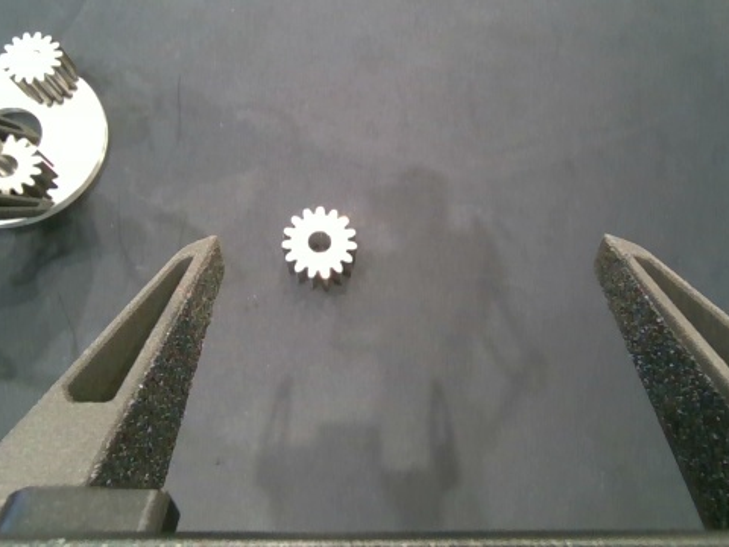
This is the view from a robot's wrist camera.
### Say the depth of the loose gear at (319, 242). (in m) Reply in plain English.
Maybe 0.345 meters.

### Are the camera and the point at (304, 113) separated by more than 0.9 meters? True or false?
False

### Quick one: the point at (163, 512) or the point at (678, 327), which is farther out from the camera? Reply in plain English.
That's the point at (678, 327).

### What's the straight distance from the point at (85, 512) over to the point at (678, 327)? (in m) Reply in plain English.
The distance is about 0.100 meters.

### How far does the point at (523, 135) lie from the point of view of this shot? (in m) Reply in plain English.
Close to 0.397 meters.

